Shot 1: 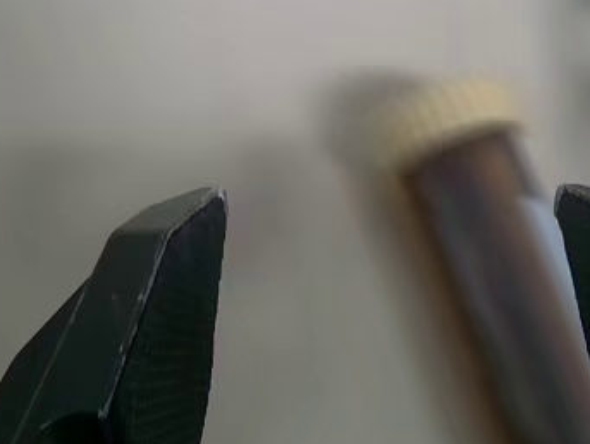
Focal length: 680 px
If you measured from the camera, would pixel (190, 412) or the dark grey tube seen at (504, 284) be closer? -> pixel (190, 412)
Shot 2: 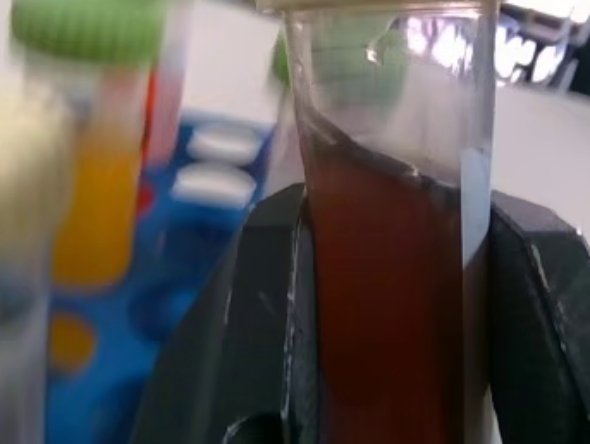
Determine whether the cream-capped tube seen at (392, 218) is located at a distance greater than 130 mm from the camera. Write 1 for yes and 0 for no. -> 0
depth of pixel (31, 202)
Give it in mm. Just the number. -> 108
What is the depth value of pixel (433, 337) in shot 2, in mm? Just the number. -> 81
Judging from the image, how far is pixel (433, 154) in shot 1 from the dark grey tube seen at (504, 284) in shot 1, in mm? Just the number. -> 30
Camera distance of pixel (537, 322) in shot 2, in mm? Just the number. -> 67
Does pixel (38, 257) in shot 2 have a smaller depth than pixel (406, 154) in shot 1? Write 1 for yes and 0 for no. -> 1
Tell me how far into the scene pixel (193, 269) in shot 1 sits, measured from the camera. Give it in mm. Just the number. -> 88
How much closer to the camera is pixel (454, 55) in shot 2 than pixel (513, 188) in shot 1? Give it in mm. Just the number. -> 64
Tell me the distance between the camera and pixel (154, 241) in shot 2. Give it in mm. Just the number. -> 217
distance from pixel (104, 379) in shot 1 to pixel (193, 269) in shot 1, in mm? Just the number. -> 26
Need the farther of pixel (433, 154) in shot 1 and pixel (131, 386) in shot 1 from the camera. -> pixel (433, 154) in shot 1
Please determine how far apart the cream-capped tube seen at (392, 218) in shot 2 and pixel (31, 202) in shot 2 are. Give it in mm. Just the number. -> 60
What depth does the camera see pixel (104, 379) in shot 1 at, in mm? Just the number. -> 64
